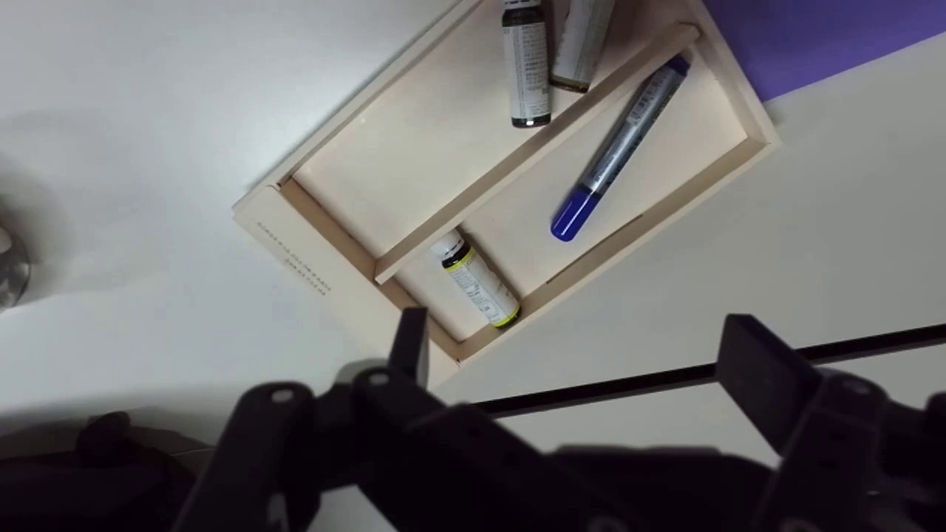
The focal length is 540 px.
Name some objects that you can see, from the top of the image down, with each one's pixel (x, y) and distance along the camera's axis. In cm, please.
- small labeled bottle: [523, 21]; 29.3 cm
- small labeled bottle: [579, 47]; 30.0 cm
- blue marker: [647, 104]; 31.7 cm
- wooden tray: [429, 148]; 34.2 cm
- shiny metal object: [15, 265]; 36.4 cm
- small labeled bottle: [468, 270]; 35.5 cm

